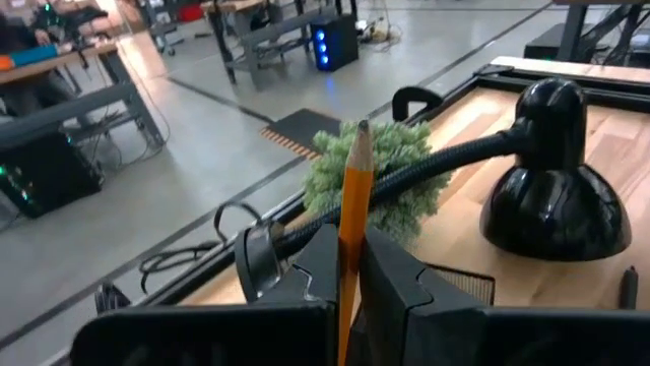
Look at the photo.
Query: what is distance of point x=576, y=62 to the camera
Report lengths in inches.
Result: 54.2 in.
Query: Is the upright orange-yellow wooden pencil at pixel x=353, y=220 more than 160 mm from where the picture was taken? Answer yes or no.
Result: No.
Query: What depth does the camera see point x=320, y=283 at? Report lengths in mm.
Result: 67 mm.
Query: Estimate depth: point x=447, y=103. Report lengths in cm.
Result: 62.6 cm.
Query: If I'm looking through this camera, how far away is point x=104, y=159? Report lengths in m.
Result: 2.685 m.
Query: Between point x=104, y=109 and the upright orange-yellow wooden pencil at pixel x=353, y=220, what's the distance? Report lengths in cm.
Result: 328.7 cm.
